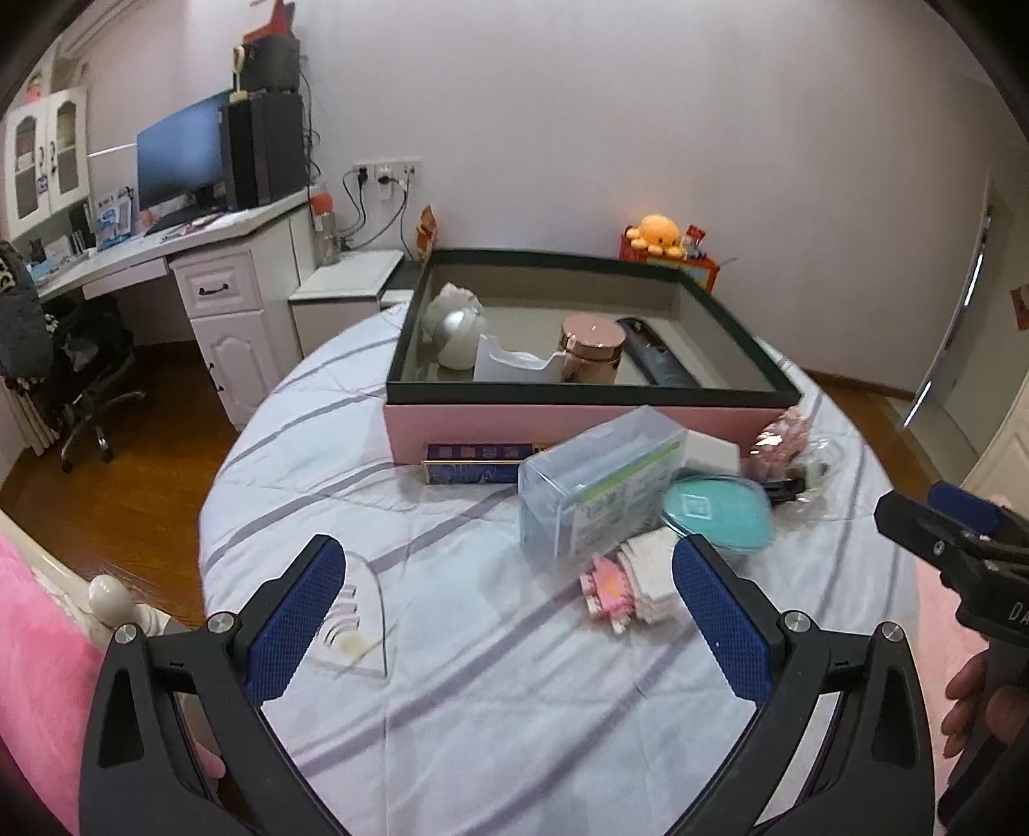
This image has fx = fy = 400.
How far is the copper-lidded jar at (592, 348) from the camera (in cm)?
26.9
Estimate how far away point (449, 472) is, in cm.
22.3
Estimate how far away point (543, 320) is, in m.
0.379
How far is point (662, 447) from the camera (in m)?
0.183
